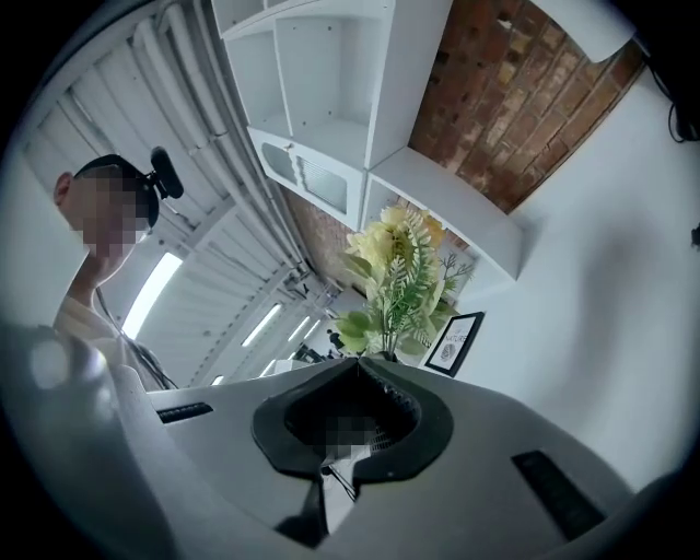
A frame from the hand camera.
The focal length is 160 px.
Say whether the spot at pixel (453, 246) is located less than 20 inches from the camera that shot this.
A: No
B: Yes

A: No

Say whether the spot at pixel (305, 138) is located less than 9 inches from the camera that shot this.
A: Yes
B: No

B: No

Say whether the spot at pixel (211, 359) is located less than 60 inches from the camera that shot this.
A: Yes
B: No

B: No

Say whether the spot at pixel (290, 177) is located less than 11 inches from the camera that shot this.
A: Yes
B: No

B: No

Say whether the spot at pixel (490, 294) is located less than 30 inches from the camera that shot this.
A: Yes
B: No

A: Yes

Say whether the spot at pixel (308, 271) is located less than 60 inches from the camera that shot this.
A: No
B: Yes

A: No

